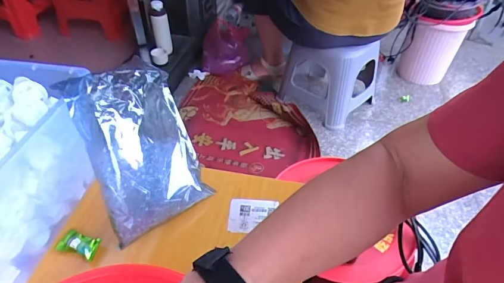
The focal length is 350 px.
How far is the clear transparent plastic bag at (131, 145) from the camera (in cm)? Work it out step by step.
Edges: (90, 74), (156, 226)
True span ≈ 18.5 cm
Span in the image = √((156 − 90)² + (226 − 74)²) = 166 px
Distance from the camera = focal length × true span / span in the image = 350 × 18.5 / 166 = 39.0 cm
